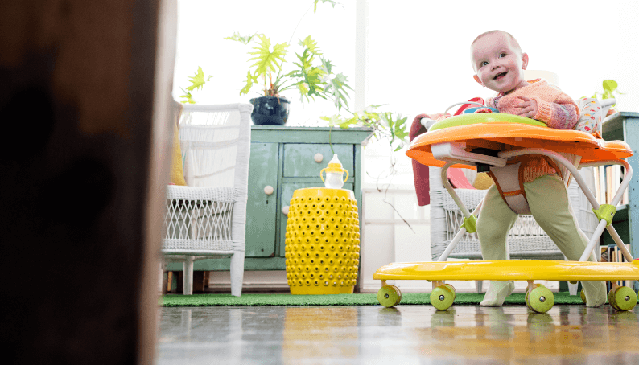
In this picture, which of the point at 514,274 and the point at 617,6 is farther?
the point at 617,6

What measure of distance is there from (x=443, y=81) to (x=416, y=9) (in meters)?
0.61

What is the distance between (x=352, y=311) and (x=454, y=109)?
8.71ft

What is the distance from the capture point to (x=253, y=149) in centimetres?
252

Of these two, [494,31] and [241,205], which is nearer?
[494,31]

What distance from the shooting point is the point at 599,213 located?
124 cm

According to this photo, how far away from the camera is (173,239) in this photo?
1.86 m

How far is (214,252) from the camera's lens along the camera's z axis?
1.88 m

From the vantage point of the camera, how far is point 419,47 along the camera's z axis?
11.7 feet

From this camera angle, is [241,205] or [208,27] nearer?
[241,205]

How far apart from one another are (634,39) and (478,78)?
2425 mm

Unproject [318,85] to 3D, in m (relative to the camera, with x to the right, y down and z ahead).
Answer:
(-0.01, -0.56, 2.70)

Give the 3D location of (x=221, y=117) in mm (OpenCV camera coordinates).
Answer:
(-470, -312, 2244)

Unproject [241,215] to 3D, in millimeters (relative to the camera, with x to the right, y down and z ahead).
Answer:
(-331, 137, 1968)

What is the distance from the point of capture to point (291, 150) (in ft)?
8.32

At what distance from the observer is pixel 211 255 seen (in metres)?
1.93

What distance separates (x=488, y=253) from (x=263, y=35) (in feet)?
5.53

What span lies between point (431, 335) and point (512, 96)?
821 millimetres

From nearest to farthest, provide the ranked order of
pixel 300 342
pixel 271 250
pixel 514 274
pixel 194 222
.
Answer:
1. pixel 300 342
2. pixel 514 274
3. pixel 194 222
4. pixel 271 250

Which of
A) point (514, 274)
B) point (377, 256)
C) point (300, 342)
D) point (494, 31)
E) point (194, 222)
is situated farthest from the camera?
point (377, 256)

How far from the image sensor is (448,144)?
117 cm

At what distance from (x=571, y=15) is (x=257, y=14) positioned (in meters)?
2.32

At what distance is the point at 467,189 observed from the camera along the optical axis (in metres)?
2.09
